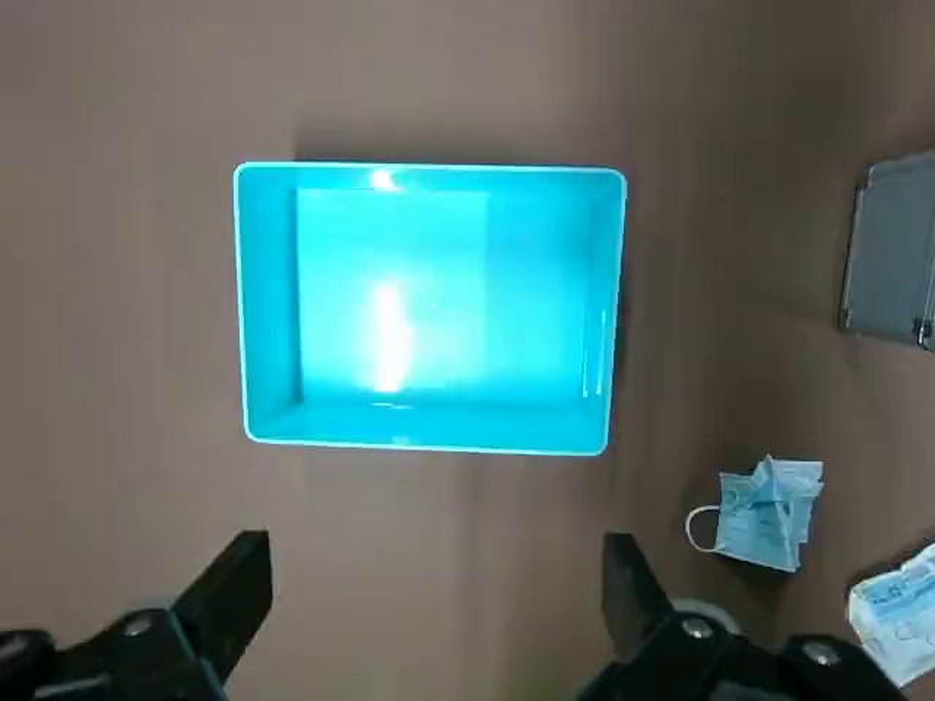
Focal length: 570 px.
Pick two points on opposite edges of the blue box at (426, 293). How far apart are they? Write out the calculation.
True size: about 24.3 cm
Endpoints: (422, 449), (430, 165)
Size in the image = sqrt((430 - 422)^2 + (449 - 165)^2) = 284 px
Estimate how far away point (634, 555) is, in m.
0.13
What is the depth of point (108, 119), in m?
0.56
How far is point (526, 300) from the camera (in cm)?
57.0
